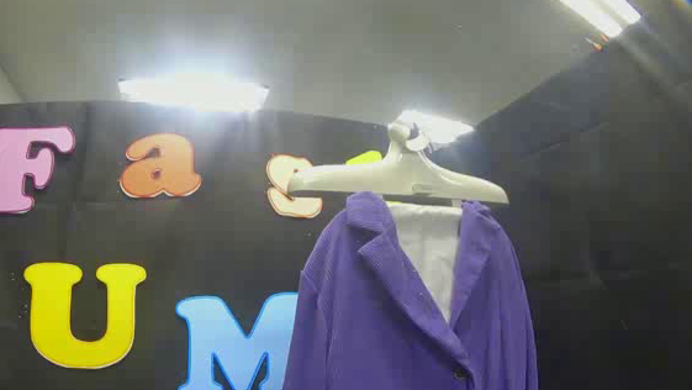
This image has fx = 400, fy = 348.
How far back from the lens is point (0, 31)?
66.9 inches
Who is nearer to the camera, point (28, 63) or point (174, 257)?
point (174, 257)
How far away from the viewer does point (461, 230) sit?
23.7 inches
